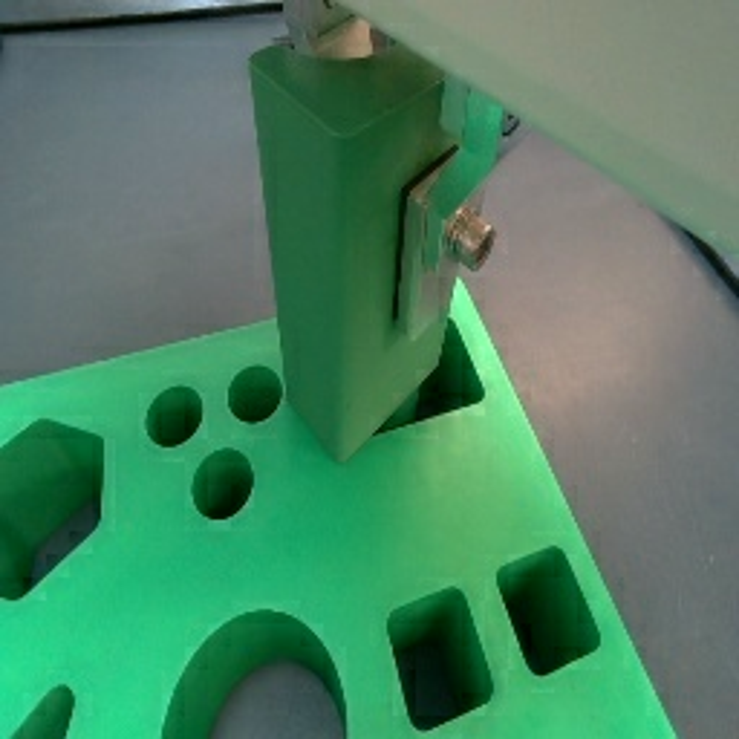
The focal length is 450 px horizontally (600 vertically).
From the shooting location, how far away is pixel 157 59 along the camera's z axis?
16.41 inches

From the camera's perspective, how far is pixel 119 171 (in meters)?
0.333

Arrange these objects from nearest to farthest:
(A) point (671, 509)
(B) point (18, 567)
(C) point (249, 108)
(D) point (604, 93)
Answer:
(D) point (604, 93) < (B) point (18, 567) < (A) point (671, 509) < (C) point (249, 108)

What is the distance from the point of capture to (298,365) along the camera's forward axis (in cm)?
14.3

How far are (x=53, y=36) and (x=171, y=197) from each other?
9.58 inches

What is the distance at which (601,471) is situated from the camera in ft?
0.756

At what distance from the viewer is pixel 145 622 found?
14.0cm

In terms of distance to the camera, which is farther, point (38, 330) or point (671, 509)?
point (38, 330)

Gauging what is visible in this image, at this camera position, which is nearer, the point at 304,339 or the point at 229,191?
the point at 304,339

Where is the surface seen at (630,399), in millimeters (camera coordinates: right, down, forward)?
(152, 11, 253)

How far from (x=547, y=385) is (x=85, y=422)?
0.227 metres

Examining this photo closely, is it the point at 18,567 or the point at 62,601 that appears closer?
the point at 62,601

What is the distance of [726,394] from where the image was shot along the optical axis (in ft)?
0.845

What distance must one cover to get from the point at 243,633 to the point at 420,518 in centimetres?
6.7

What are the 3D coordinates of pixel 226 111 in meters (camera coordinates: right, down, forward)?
(-0.113, -0.166, 0.379)

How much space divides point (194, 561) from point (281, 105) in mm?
111

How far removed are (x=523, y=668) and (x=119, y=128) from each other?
39.5cm

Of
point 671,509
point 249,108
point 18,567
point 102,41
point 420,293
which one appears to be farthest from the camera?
point 102,41

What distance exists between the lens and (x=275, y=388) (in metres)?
0.194

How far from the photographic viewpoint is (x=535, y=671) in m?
0.177

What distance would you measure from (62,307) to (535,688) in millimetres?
286

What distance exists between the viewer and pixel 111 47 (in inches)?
16.71

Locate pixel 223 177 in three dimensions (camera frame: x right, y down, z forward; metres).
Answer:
(-0.102, -0.109, 0.335)
